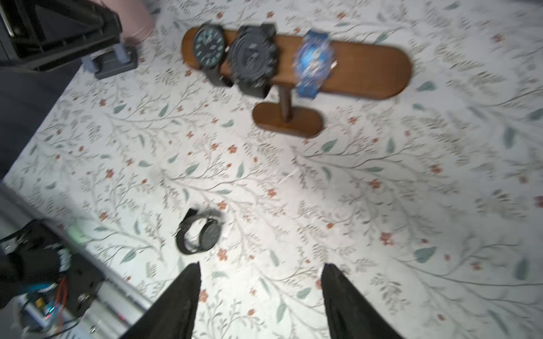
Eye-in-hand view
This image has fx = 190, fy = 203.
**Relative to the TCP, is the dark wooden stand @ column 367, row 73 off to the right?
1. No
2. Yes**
2

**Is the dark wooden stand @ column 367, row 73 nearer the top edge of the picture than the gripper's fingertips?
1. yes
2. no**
1

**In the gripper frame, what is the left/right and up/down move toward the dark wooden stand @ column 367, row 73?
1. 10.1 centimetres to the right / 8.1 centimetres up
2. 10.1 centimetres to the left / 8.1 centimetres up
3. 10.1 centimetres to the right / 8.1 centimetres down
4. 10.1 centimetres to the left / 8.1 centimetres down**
1

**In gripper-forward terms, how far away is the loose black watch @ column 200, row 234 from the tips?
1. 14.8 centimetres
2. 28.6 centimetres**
1

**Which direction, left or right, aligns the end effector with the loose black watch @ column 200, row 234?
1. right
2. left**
2

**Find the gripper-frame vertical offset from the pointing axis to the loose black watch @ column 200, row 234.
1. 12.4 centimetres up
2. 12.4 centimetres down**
2

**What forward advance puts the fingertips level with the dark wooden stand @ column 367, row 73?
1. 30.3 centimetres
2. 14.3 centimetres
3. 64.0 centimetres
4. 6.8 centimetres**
2

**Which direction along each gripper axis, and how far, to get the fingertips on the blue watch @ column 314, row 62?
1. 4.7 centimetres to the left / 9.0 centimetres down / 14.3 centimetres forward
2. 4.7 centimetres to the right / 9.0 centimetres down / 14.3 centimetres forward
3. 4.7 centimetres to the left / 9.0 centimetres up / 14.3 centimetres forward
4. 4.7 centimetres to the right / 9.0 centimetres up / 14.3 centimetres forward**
4

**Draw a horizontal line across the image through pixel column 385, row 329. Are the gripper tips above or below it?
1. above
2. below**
1

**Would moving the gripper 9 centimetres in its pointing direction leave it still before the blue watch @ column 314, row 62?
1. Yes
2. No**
1

